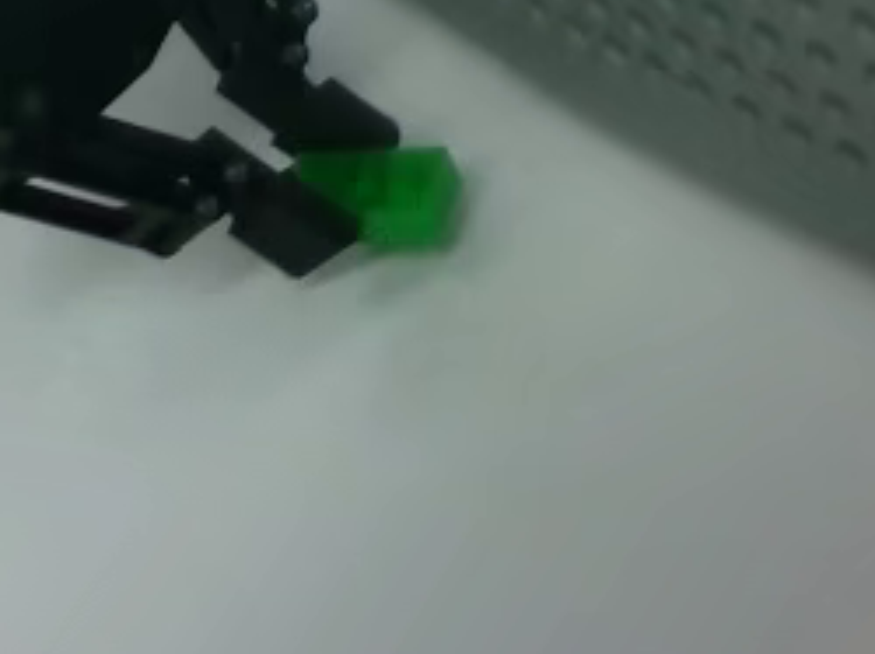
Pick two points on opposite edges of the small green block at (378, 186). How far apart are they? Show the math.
Real size ≈ 1.8 cm
Edges: (378, 152), (378, 246)
Size in the image = 246 − 152 = 94 px
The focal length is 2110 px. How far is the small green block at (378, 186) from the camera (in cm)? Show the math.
Distance from the camera = focal length × real size ÷ size in the image = 2110 × 1.8 ÷ 94 = 40.4 cm
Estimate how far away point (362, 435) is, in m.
0.36
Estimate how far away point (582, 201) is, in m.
0.38
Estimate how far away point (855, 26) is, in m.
0.29
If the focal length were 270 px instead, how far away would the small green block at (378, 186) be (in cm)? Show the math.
Distance from the camera = focal length × real size ÷ size in the image = 270 × 1.8 ÷ 94 = 5.2 cm
